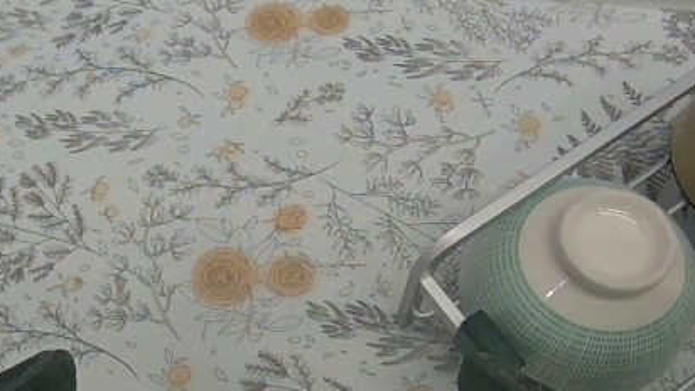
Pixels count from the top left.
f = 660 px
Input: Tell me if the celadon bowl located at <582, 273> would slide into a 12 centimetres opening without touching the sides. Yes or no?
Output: Yes.
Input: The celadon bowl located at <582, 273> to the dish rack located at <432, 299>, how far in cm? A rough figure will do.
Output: 7
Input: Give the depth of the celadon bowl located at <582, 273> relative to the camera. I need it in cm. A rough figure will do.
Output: 27
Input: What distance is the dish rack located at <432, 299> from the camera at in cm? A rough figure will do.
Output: 31
